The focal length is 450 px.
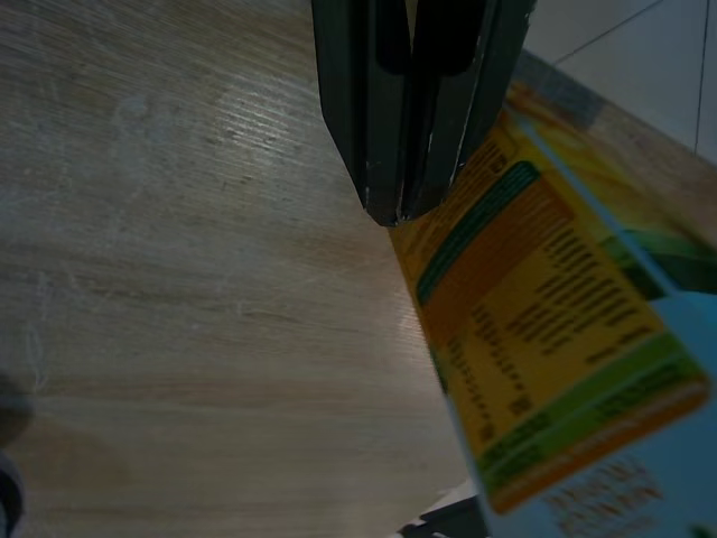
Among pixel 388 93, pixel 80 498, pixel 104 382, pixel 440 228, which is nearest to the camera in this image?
pixel 388 93

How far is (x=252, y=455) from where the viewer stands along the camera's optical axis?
368 mm

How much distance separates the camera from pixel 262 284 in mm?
238

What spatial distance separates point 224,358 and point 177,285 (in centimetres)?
6.6

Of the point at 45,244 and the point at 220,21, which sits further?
the point at 45,244

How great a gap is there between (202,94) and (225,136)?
0.018m

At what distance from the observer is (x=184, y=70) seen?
15.8cm

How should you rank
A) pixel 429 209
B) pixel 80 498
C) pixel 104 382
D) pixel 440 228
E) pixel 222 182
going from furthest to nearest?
pixel 80 498, pixel 104 382, pixel 222 182, pixel 440 228, pixel 429 209

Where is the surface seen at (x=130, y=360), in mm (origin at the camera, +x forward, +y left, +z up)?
(260, 135, -49)

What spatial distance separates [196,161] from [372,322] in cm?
14.1

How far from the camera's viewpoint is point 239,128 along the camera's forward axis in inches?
6.97

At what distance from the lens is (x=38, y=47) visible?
0.476 ft

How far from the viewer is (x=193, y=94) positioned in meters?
0.164

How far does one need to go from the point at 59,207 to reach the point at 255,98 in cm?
9.7

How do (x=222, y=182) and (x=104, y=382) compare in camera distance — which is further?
(x=104, y=382)

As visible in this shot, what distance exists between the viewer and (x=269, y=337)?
269 mm

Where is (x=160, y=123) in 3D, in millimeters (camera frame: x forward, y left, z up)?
(170, 76, 59)

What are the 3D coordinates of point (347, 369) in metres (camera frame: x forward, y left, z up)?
(0.306, 0.008, -0.064)

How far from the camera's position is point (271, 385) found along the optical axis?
303 mm

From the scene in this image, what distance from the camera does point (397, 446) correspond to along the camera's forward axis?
40.7 cm

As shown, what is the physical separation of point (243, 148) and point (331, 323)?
4.81 inches

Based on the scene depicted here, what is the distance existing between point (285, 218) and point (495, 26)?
0.522 ft
